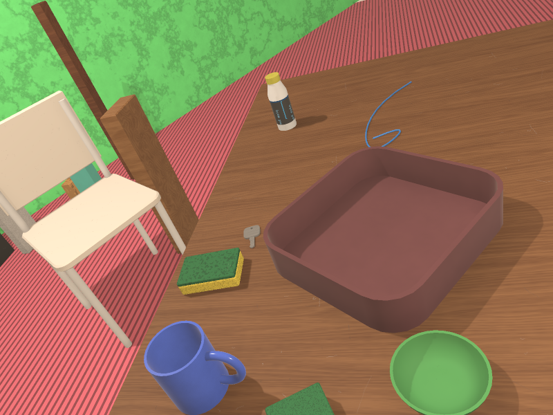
Straight-line distance, pixel x=169, y=277 to the sponge at pixel x=211, y=271: 143.9cm.
From the viewpoint of this photo, pixel x=477, y=221 is 53.5cm away.
The picture puts pixel x=344, y=181 at a depth of 73.5cm.
The key at pixel x=251, y=234 has a depth from the camera of 73.1cm.
Subtracting the depth of the bowl at pixel x=441, y=373 from that of the sponge at pixel x=211, y=271 gives 19.8cm.
Looking through the camera, pixel x=169, y=277 is about 202.4cm away.
Straight-line distance, pixel x=477, y=221 to the bowl at pixel x=441, y=373: 18.4cm.
